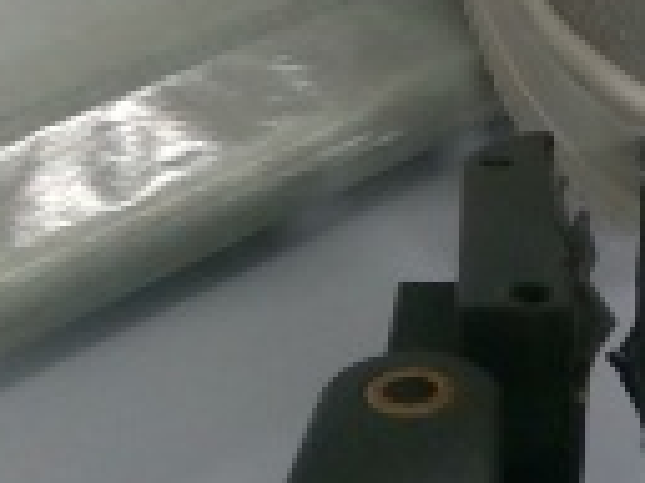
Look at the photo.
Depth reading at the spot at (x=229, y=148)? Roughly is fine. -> 0.14 meters
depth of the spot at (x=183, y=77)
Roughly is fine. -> 0.14 meters
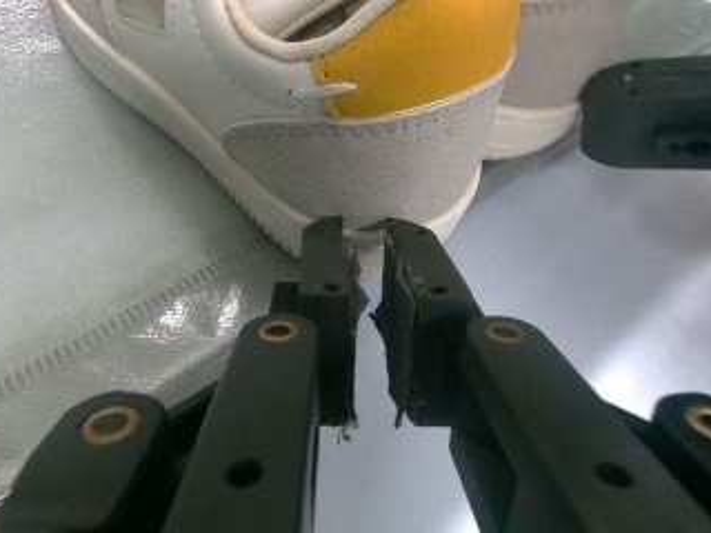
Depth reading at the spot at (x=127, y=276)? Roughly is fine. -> 0.13 meters
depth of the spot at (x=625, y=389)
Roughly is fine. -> 0.15 meters
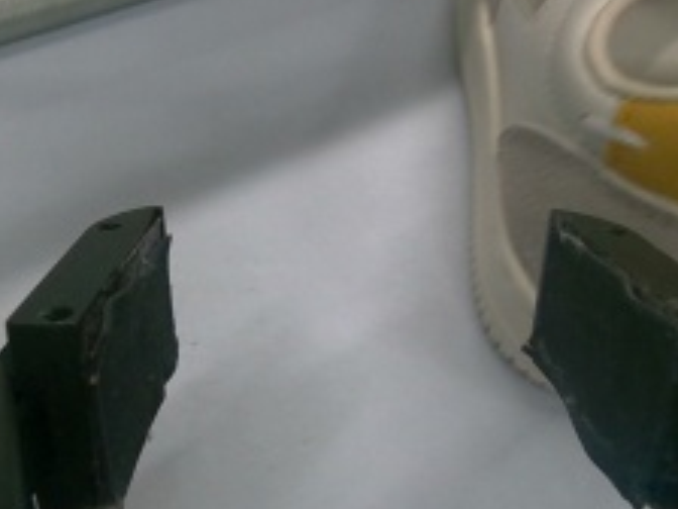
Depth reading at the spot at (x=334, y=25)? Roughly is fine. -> 0.19 meters
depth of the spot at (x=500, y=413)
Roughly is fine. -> 0.14 meters
